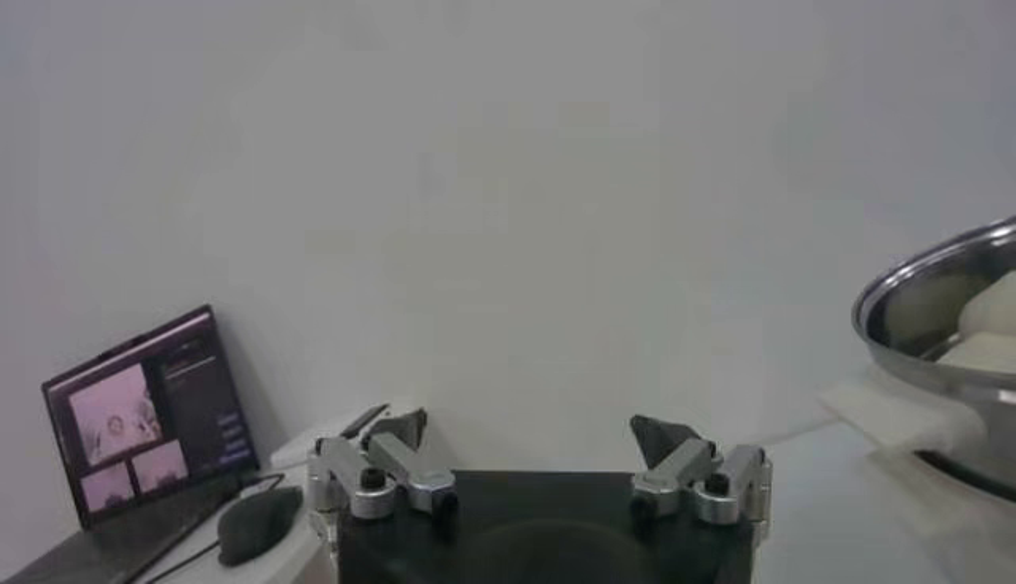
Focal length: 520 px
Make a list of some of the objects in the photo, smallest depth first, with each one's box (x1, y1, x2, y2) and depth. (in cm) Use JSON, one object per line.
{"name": "metal pan", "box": [852, 217, 1016, 460], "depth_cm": 40.0}
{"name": "black computer mouse", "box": [217, 487, 303, 567], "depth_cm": 47.7}
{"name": "laptop", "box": [8, 306, 259, 584], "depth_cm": 78.2}

